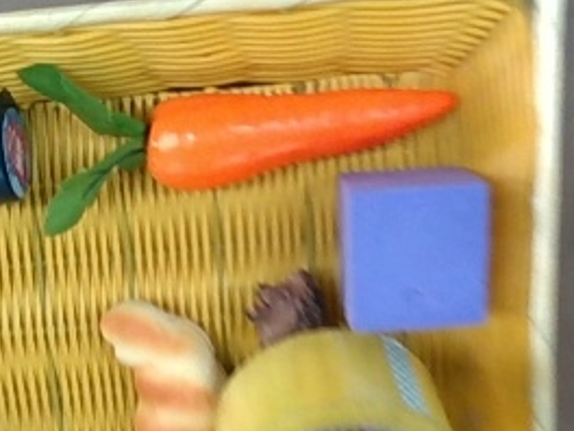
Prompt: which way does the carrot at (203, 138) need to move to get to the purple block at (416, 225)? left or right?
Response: Right

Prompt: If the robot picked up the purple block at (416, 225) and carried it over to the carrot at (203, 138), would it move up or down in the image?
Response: Up

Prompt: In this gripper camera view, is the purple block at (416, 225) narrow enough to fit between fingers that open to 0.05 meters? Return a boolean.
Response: False

